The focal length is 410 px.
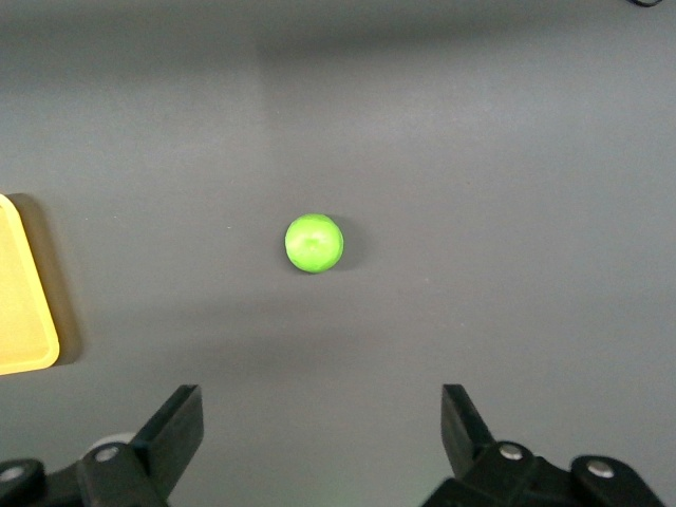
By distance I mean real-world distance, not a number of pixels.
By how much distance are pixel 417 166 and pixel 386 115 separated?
80mm

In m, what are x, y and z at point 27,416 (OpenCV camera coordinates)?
(-0.502, 0.259, 0.650)

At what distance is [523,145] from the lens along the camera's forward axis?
1.798ft

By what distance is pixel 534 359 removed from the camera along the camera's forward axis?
0.61m

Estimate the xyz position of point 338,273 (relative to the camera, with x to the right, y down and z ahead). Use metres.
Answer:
(-0.003, 0.026, 0.590)

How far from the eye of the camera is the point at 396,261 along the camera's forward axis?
585 mm

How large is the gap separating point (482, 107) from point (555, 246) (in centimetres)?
22.0

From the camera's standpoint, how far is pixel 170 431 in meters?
0.12

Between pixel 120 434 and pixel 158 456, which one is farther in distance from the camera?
pixel 120 434

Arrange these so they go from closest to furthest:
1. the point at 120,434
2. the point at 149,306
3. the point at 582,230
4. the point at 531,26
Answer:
the point at 531,26, the point at 582,230, the point at 149,306, the point at 120,434

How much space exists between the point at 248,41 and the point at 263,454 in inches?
24.10

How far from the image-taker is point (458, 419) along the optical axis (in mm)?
126

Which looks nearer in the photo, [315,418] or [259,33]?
[259,33]

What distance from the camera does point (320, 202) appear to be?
0.57 metres

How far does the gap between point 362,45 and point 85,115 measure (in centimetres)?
38.9

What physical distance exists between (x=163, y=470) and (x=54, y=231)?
23.66 inches

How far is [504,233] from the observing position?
0.57 metres

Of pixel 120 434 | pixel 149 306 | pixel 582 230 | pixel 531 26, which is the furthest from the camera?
pixel 120 434

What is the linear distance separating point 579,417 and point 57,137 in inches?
34.22

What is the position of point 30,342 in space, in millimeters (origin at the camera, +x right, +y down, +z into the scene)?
(-471, 133, 614)

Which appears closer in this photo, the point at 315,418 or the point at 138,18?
the point at 138,18

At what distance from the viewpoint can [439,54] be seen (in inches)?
20.83

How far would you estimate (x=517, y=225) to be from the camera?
0.57 m
